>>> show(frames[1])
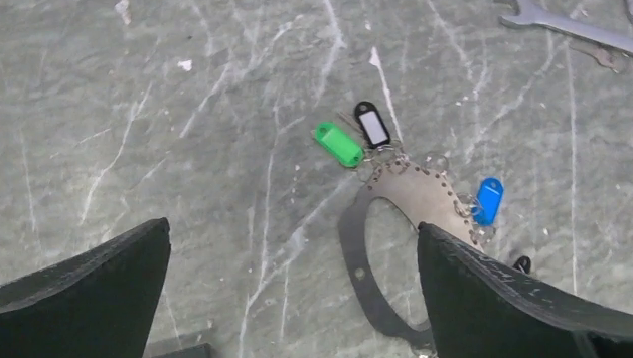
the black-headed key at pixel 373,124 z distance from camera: 0.398 m
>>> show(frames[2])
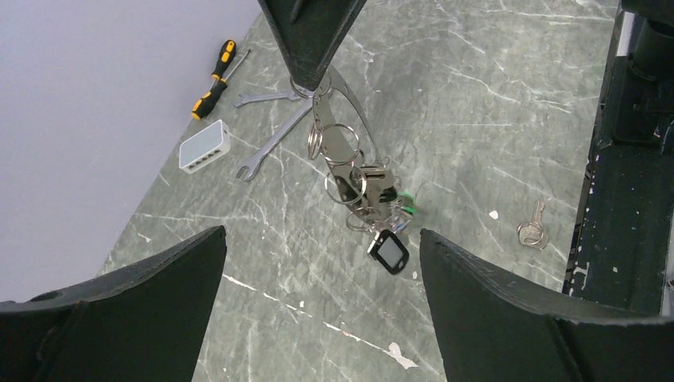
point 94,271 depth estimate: 0.636 m
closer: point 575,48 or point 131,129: point 575,48
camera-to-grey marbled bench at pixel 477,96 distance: 0.443 m
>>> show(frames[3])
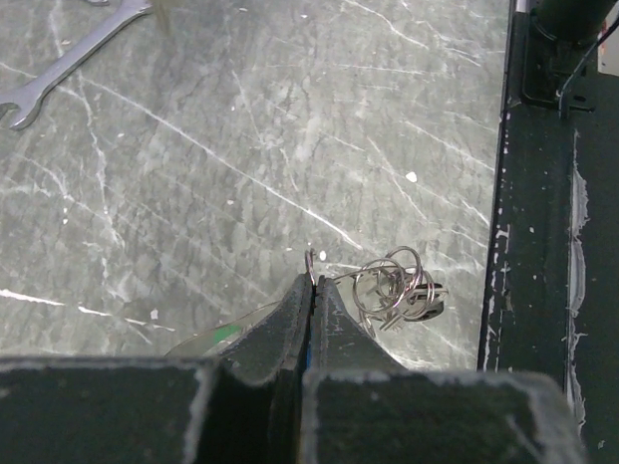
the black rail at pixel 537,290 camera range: 0.330 m
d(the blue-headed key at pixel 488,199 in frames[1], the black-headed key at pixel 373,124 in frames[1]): 0.125 m
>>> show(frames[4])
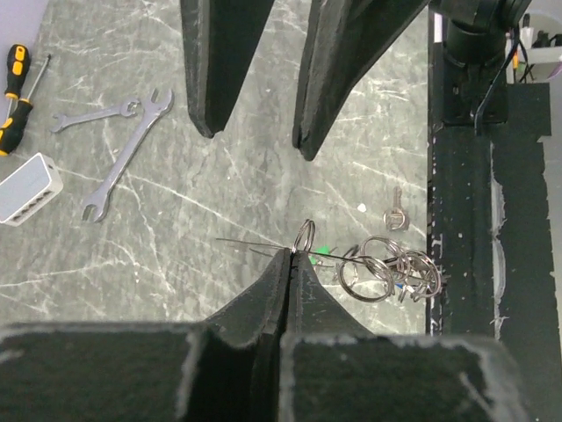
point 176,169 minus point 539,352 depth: 0.209 m
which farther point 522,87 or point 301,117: point 522,87
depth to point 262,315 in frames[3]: 0.342 m
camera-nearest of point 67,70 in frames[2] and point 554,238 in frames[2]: point 554,238 in frames[2]
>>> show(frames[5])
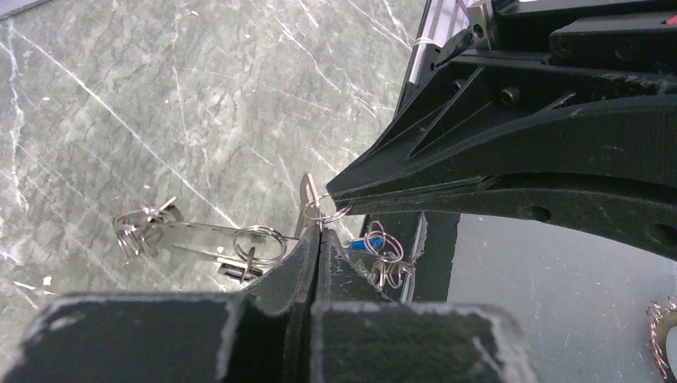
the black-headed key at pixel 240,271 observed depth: 0.341 m
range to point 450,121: 0.135 m
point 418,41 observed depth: 0.517 m
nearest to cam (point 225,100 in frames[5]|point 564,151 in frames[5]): point 564,151 in frames[5]
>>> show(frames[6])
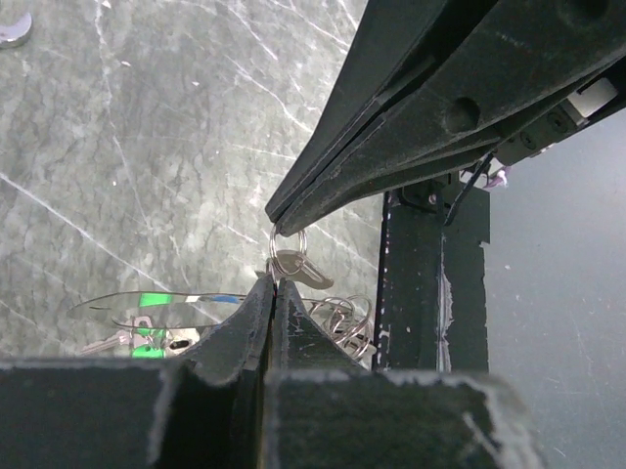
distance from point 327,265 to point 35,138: 0.273 m
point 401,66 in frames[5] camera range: 0.491 m
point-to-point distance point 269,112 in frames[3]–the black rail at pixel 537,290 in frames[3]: 0.284 m
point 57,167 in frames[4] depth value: 0.621 m
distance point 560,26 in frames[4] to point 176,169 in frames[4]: 0.510 m
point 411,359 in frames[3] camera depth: 0.322 m
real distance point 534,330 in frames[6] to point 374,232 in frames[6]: 0.197 m
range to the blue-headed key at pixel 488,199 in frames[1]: 0.397 m
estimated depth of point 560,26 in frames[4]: 0.411 m
